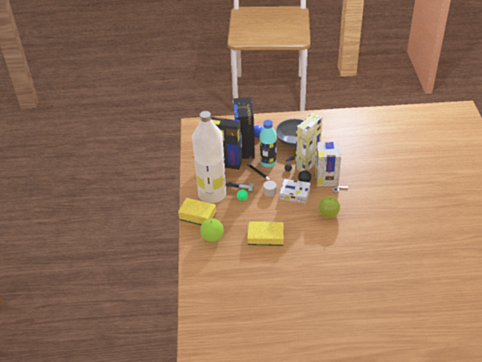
**Tell me how far it is between the spot at pixel column 291, row 127 and the bottle at column 208, row 160. Answer in centimeters. Just the number.**
46

**What's the as-the-crow-flies distance from the box at column 327, row 164 to the spot at pixel column 224, row 143? Answer in centimeters. Just the number.**
33

**What's the distance to the box at column 327, row 164 from the camera position? Answer in centimeters. Just the number.**
205

**distance from the spot at pixel column 432, row 262 to the sponge at column 266, row 233? Answer in centimeters. Just the number.**
47

